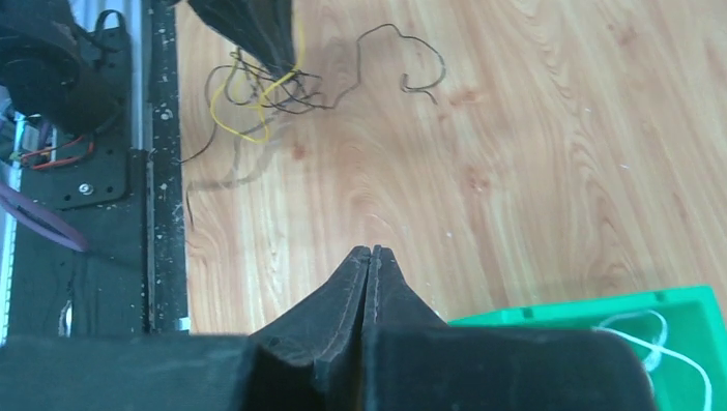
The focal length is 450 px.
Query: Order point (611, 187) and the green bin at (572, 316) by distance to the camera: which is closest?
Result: green bin at (572, 316)
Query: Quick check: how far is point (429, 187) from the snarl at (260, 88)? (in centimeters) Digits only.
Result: 20.1
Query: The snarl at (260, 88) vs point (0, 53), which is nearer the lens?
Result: point (0, 53)
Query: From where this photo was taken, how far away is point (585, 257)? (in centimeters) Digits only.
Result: 37.3
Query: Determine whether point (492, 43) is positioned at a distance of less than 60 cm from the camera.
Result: yes
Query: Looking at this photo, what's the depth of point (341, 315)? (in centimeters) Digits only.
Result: 8.7
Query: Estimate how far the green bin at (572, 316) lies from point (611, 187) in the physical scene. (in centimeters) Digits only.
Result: 16.3
